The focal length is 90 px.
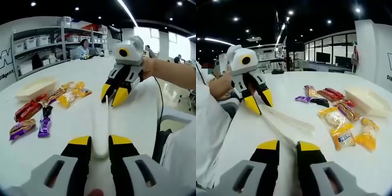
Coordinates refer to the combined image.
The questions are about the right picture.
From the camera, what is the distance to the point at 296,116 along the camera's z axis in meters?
0.179

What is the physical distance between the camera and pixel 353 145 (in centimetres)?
10.2

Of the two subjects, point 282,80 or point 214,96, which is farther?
point 282,80

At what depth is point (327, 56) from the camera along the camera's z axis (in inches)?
101.32

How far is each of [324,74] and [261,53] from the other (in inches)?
207.40

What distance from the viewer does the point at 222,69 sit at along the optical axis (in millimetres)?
3396

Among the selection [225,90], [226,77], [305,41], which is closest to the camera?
[226,77]

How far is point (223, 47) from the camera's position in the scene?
9.525 ft

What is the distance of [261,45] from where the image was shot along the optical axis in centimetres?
437.8

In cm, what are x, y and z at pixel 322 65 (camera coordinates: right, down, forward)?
(81.1, -91.6, 218.7)

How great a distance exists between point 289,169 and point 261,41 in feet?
18.402

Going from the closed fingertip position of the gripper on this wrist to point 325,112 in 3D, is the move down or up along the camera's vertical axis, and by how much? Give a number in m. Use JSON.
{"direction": "up", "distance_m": 0.032}

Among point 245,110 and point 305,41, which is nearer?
point 245,110

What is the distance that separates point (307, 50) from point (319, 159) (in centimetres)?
603.2

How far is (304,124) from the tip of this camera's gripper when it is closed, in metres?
0.040

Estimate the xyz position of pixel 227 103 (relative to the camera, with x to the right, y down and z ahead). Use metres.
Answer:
(-0.387, 0.030, 0.395)

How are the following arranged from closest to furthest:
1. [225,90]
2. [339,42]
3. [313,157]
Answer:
[313,157] < [225,90] < [339,42]

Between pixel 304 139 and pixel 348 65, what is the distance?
117.20 inches

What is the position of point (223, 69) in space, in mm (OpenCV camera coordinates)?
(-3881, -1709, 3424)

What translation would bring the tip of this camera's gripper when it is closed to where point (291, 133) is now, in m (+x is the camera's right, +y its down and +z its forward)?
(-0.003, -0.002, 0.013)

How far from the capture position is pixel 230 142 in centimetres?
10.4

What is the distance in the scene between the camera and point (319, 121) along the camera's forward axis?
0.165 meters

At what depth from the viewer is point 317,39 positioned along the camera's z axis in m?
3.938

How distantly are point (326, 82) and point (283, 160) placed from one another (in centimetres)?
42.9

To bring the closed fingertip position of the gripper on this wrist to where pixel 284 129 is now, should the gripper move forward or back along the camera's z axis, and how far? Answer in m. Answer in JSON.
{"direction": "forward", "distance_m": 0.020}

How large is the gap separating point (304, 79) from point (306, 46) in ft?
18.939
